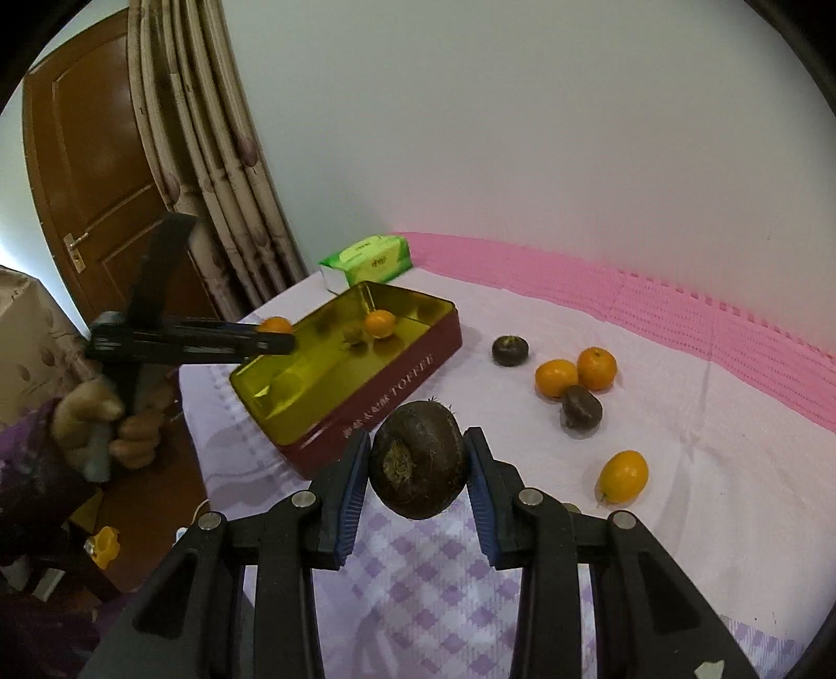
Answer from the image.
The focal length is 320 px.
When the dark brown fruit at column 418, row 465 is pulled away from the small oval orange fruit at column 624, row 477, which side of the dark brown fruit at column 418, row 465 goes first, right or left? left
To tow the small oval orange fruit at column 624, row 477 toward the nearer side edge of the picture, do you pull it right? yes
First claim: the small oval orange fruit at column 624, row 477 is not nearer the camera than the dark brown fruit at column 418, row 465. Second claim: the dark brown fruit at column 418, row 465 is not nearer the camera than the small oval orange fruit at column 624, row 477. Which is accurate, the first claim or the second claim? the first claim
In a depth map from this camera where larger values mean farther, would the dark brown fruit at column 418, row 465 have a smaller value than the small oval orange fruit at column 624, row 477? yes
